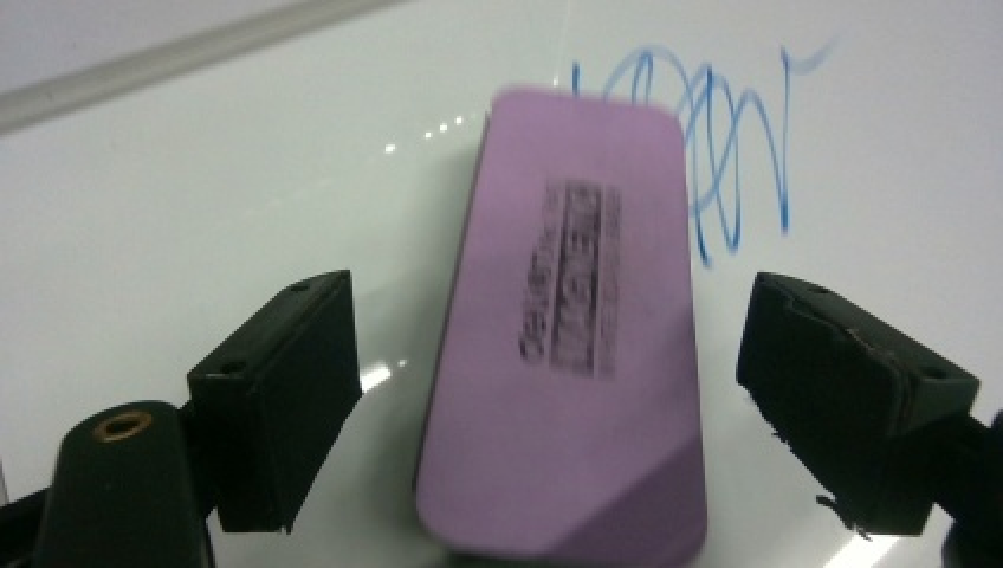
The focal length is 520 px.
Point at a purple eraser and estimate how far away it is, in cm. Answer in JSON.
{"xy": [561, 467], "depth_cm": 9.1}
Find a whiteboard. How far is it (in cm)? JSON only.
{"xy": [263, 171], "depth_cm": 15.4}
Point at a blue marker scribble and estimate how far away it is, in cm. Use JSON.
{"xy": [706, 84], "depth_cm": 18.6}
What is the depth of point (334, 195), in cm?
15.1
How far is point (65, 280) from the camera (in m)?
0.13
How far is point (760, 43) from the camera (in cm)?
19.9
